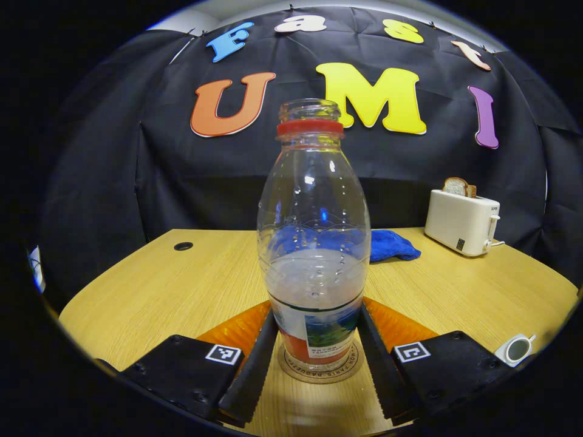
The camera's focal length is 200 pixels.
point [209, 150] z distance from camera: 0.522 m
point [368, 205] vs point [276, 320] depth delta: 0.401 m
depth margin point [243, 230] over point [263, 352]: 0.507 m
